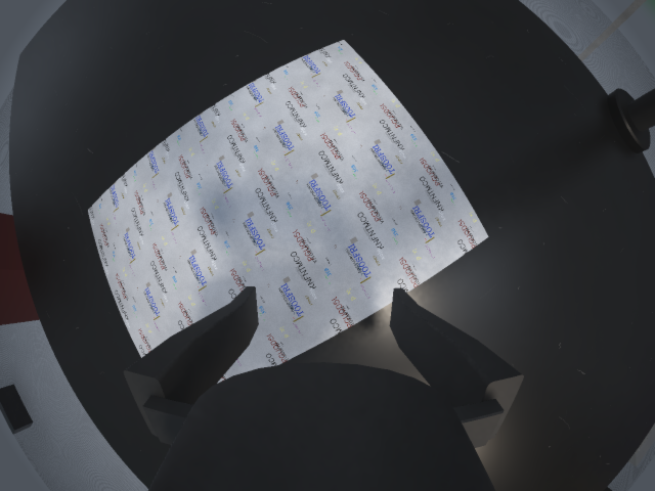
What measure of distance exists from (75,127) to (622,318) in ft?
2.21

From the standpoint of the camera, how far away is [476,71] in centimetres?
19.3

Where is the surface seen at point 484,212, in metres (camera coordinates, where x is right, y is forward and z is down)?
(0.119, 0.184, -0.025)

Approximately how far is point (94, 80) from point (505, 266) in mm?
495

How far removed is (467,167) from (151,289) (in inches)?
10.59

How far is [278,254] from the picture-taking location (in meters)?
0.19

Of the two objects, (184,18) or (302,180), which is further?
(184,18)

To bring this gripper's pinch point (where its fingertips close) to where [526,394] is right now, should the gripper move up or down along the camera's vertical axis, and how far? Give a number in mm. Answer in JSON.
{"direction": "down", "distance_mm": 98}

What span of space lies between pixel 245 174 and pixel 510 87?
25.5cm

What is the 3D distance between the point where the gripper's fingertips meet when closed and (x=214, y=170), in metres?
0.14

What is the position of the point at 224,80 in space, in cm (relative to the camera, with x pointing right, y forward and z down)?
(-9.2, 20.2, -14.7)

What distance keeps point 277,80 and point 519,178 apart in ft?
0.71

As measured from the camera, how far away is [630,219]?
0.17m

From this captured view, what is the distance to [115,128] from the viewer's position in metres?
0.21

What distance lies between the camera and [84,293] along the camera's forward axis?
19.4 cm

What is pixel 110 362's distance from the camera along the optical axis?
188 millimetres

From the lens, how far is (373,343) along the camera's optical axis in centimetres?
18.1

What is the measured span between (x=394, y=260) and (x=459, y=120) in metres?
0.13

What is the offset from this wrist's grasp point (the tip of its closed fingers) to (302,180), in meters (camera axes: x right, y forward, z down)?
(-0.016, 0.057, -0.078)

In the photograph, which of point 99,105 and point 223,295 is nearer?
point 223,295

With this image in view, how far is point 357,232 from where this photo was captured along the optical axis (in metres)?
0.19

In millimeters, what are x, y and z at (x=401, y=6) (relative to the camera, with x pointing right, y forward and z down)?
(77, 202, -249)

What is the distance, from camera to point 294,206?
0.19 meters

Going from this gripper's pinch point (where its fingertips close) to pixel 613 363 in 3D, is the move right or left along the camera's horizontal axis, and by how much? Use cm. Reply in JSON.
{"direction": "right", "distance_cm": 32.0}
